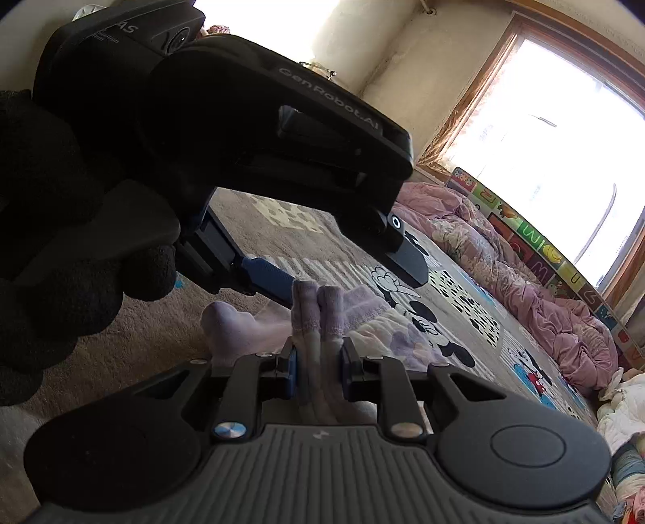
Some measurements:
<question>The surface at (418, 80) — depth in m? Roughly is fine. Tell me briefly.</question>
<answer>Close to 1.7 m.</answer>
<question>What's the z-distance of the surface at (460, 304) from the camera in m? Roughly is fine. Tell me briefly.</question>
<answer>Somewhere near 0.7 m.</answer>
<question>Any idea how far the surface at (368, 71) is from the surface at (434, 283) in m? Roughly is fine. Answer in a sentence.</question>
<answer>It's about 2.0 m.</answer>
<question>How distant is the surface at (418, 80) from the surface at (468, 187) in m? Roughly is fine. Tell me briefly.</question>
<answer>Roughly 0.9 m in a straight line.</answer>
<question>Who is nearer to the camera, the surface at (434, 283) or the surface at (501, 305)? Tell me briefly.</question>
<answer>The surface at (434, 283).</answer>
<question>What's the z-distance of the surface at (468, 187) from the camera in m? Roughly is fine. Tell me briefly.</question>
<answer>Approximately 1.6 m.</answer>
